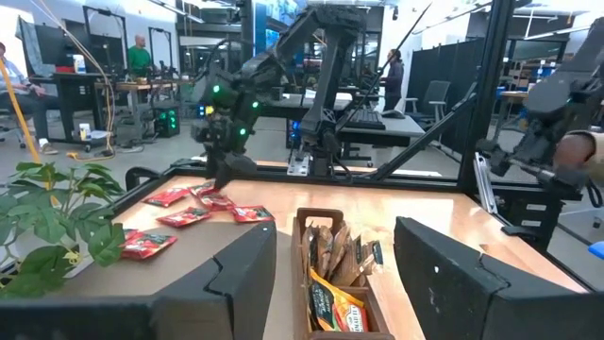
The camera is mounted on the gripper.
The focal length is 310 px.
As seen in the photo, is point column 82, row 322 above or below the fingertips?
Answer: below
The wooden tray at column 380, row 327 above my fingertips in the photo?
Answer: no
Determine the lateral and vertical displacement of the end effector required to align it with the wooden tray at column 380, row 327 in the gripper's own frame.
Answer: right by 2.2 inches, down by 6.5 inches
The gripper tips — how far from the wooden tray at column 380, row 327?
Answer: 8.1 inches
